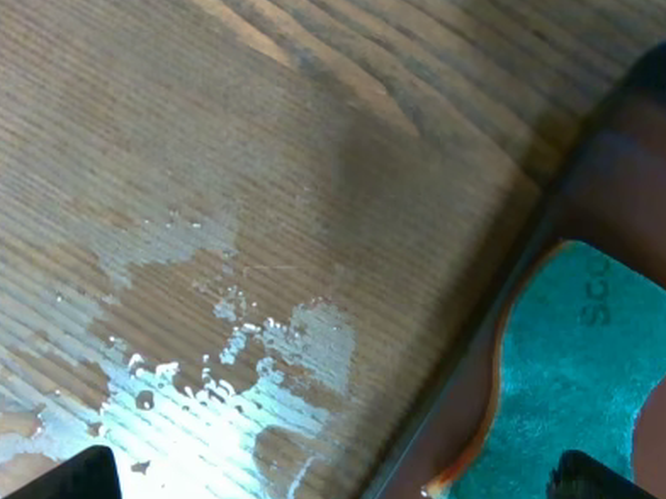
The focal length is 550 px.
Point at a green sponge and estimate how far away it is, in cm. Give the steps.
Pixel: (597, 331)
Edges: (494, 361), (631, 447)
Apparent size = √((631 - 494)² + (447 - 361)²) = 162 px
Real size ≈ 6.3 cm
Depth = focal length · real size / apparent size = 550 · 6.3 / 162 = 21.4 cm
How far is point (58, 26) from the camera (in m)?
0.232
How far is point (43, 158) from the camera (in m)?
0.234
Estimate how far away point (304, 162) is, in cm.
23.5
